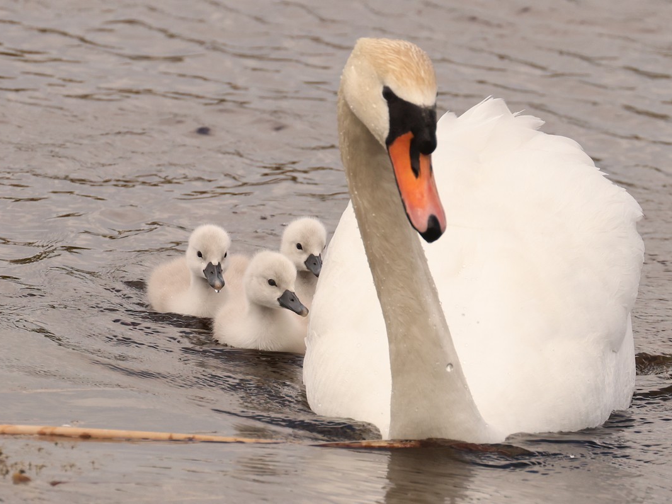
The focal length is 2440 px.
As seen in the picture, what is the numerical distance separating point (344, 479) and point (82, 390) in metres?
2.49

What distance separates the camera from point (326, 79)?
932 inches

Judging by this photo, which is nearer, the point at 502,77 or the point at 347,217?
the point at 347,217

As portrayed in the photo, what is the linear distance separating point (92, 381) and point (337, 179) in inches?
346

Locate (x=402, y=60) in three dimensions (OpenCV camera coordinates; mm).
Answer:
(225, -654, 8327)

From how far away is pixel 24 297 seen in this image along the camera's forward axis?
1425 centimetres

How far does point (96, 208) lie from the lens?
1767 cm

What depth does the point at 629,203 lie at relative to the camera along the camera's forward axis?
1285 centimetres

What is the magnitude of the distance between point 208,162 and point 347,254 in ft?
26.3

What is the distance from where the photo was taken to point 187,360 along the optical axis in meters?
13.2

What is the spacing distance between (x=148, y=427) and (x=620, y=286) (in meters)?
3.13

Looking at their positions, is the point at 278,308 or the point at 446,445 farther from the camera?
the point at 278,308

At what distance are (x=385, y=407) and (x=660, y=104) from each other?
13.2 meters

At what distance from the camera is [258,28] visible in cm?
2616

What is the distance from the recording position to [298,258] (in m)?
15.5

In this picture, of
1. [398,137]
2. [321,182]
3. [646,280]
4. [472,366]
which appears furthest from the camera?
[321,182]

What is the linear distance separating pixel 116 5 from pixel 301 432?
17027 mm

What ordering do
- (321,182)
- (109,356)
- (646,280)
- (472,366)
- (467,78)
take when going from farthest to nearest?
(467,78)
(321,182)
(646,280)
(109,356)
(472,366)

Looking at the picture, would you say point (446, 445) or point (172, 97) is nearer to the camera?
point (446, 445)

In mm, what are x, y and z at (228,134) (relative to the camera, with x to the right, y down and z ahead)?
(-933, -1017, 21161)

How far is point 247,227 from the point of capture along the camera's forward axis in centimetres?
1793

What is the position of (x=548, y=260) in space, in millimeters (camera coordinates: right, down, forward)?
(1000, 40, 11464)

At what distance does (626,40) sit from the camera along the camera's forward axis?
86.3 feet
